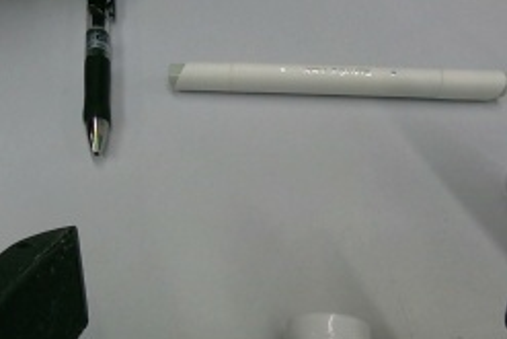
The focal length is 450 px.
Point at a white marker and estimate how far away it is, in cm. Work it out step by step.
Position in the image: (196, 77)
Edges: (169, 75), (505, 86)
Size in the image = √((505 - 169)² + (86 - 75)²) = 336 px
Actual size ≈ 14.4 cm
Distance from the camera = focal length · actual size / size in the image = 450 · 14.4 / 336 = 19.3 cm
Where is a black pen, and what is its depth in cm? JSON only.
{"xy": [99, 95], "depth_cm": 19.8}
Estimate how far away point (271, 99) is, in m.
0.202
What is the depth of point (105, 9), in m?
0.227
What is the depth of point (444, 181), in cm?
17.6
